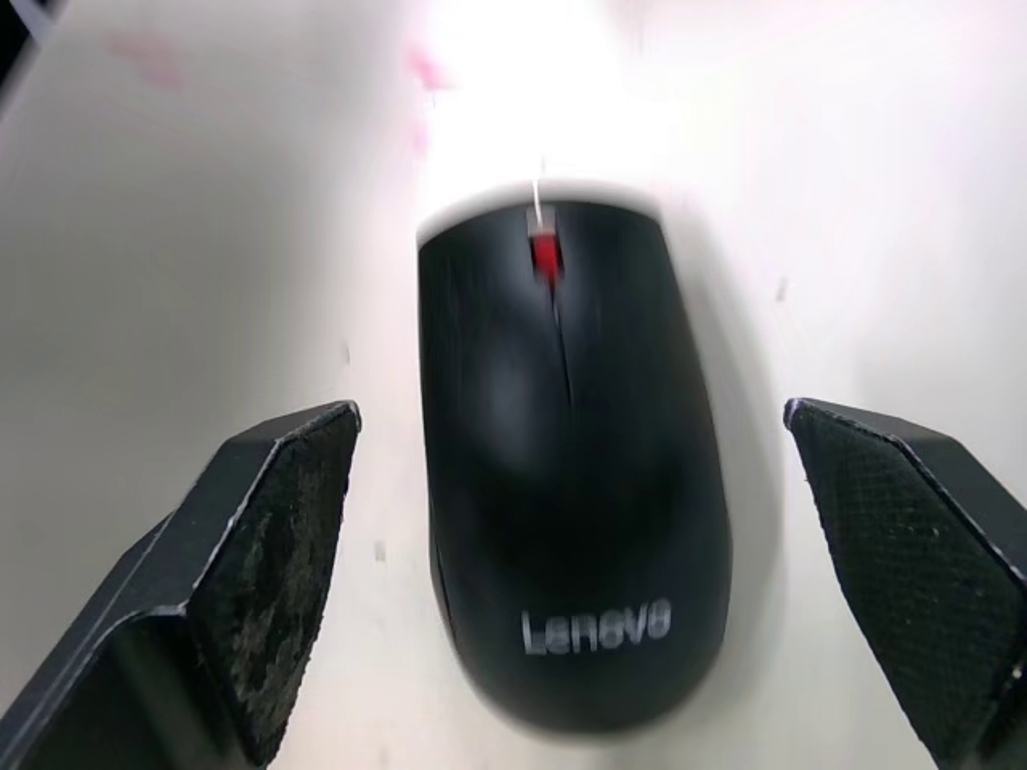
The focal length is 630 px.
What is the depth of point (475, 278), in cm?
13.2
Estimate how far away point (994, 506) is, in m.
0.064
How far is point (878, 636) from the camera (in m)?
0.078
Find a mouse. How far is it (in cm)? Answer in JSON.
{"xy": [580, 525], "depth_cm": 10.9}
